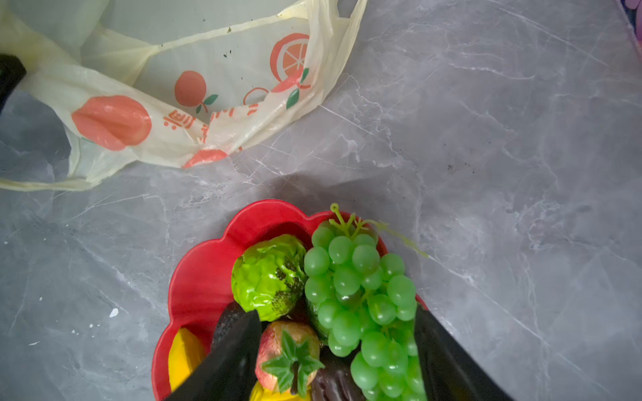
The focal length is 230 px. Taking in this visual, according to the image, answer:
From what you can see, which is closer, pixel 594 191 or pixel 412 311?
pixel 412 311

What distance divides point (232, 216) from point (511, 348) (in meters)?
0.313

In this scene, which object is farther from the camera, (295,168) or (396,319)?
(295,168)

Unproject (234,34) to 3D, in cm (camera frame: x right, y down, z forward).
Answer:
(-13.4, -20.0, 30.0)

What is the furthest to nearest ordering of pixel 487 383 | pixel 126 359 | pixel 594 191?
pixel 126 359 > pixel 594 191 > pixel 487 383

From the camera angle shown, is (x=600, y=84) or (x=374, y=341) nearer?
(x=374, y=341)

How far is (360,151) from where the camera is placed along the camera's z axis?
0.834 feet

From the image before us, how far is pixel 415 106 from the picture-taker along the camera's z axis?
251mm

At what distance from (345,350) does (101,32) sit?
524 millimetres

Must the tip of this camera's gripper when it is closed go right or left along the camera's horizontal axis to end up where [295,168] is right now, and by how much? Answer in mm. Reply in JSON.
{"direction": "left", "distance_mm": 45}

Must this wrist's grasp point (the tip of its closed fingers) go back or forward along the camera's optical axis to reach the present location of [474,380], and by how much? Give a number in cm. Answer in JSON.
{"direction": "back", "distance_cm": 3.4}

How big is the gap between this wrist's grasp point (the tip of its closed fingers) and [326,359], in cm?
12.2

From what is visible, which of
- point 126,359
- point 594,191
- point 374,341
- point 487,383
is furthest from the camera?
point 126,359

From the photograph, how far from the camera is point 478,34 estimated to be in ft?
0.812

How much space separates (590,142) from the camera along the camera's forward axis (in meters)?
0.218

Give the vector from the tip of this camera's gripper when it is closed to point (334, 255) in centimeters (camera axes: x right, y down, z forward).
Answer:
(0.1, -1.1, 6.2)

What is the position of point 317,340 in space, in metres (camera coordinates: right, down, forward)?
(-0.014, 0.112, 0.186)

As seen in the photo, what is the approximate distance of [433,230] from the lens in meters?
0.231

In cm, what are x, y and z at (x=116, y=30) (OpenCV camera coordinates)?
(-32.7, -23.0, 33.7)

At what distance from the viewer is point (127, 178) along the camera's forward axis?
30.2 cm

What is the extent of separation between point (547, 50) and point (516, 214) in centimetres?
16.6

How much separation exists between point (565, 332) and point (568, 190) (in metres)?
0.123

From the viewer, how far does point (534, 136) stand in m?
0.226

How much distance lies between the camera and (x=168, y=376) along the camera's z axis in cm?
21.3

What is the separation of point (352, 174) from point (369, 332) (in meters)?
0.149

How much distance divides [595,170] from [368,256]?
0.241 meters

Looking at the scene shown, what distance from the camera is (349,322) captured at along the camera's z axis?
14.6cm
